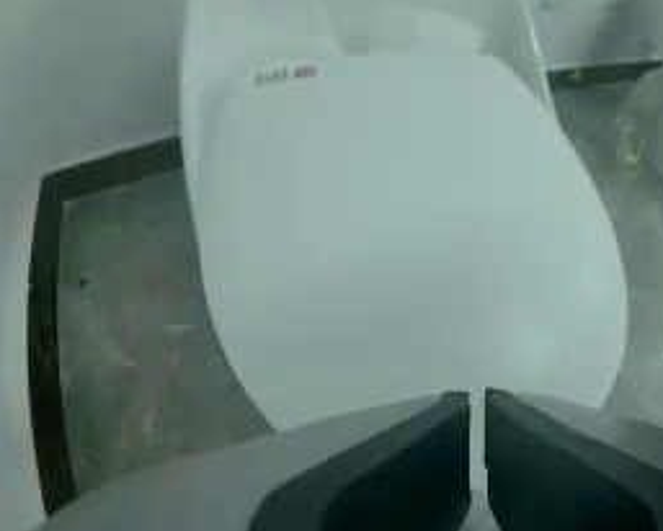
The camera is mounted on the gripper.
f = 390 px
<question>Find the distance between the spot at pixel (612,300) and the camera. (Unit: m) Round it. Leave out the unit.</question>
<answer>0.28</answer>
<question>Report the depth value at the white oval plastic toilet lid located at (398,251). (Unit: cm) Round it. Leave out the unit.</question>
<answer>31</answer>
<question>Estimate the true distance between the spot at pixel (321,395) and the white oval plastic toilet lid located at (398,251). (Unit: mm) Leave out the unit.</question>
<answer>124</answer>
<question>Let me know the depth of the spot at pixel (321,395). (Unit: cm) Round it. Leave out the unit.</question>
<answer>28</answer>
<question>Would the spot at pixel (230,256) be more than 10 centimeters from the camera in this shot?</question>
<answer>Yes.</answer>
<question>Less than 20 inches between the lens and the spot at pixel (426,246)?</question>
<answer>Yes.</answer>
